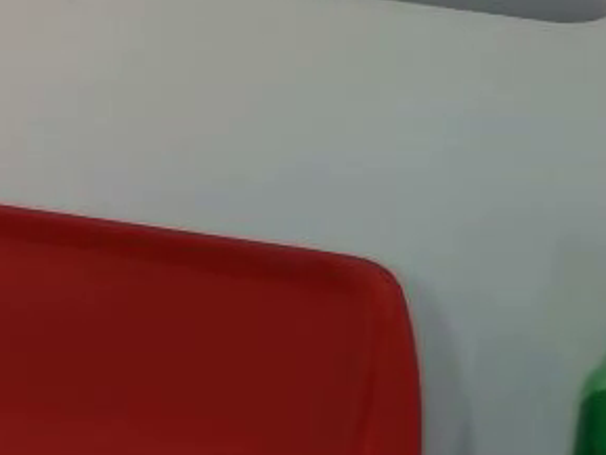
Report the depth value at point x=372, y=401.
Seen from the camera, point x=372, y=401 lies at a depth of 526 mm.
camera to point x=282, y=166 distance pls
The range from the camera to point x=282, y=166 is 609 mm.
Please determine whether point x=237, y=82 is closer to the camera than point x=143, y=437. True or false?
false
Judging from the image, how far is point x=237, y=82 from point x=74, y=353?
A straight line from point x=237, y=82 to point x=74, y=353 would be 161 mm long.
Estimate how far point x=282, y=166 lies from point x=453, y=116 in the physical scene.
A straight line from point x=453, y=116 to point x=282, y=166 would be 86 mm long.
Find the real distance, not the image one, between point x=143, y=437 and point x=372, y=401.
The distance of point x=143, y=437 from point x=372, y=401 is about 96 mm.
